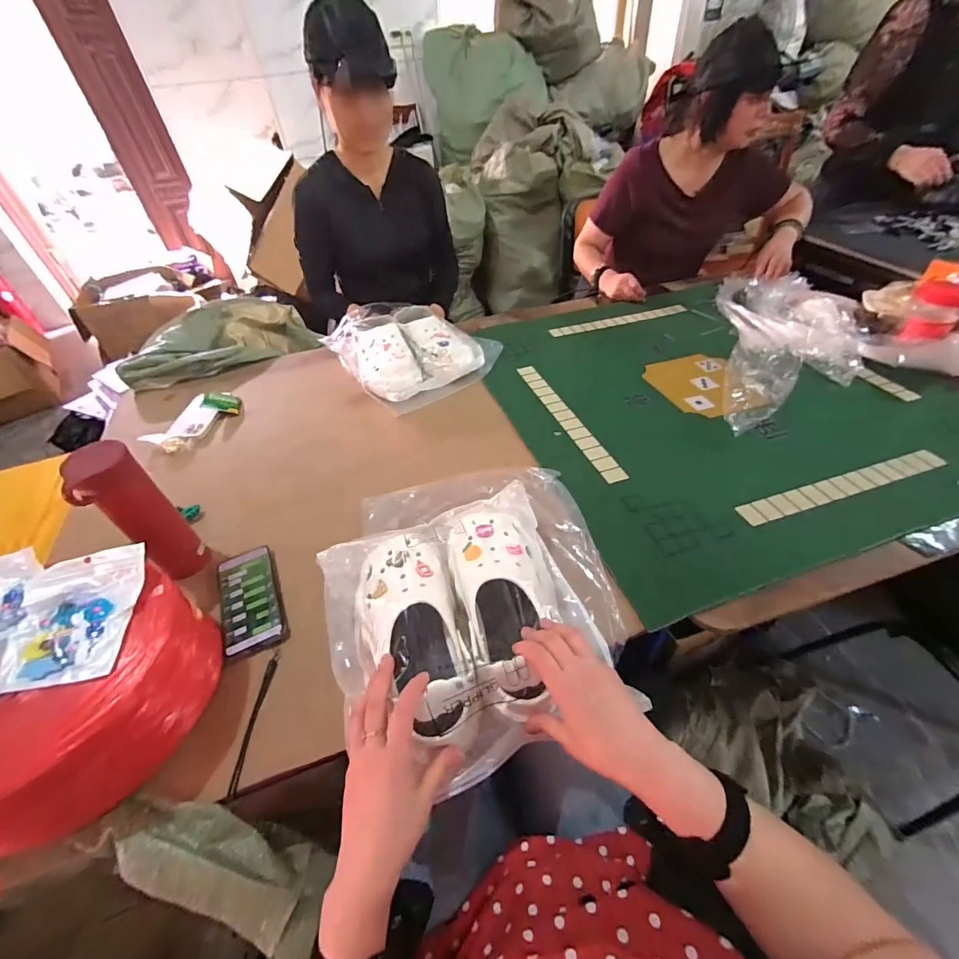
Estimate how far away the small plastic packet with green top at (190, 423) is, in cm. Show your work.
Edge pixels: (155, 445), (234, 395)
Actual size across the view ≈ 19.4 cm
Size in the image = √((234 − 155)² + (445 − 395)²) = 93 px
Focal length ≈ 430 px
Depth = focal length × actual size / size in the image = 430 × 19.4 / 93 = 89.7 cm
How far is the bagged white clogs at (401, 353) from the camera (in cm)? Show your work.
Edge pixels: (342, 319), (467, 384)
Actual size across the view ≈ 33.8 cm
Size in the image = √((467 − 342)² + (384 − 319)²) = 141 px
Depth = focal length × actual size / size in the image = 430 × 33.8 / 141 = 103.1 cm
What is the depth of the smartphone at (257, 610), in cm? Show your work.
Edge pixels: (239, 554), (259, 653)
Actual size across the view ≈ 14.0 cm
Size in the image = √((259 − 239)² + (653 − 554)²) = 101 px
Depth = focal length × actual size / size in the image = 430 × 14.0 / 101 = 59.6 cm
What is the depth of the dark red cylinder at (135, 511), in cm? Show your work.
Edge pixels: (77, 450), (184, 580)
Actual size across the view ≈ 22.1 cm
Size in the image = √((184 − 77)² + (580 − 450)²) = 168 px
Depth = focal length × actual size / size in the image = 430 × 22.1 / 168 = 56.6 cm
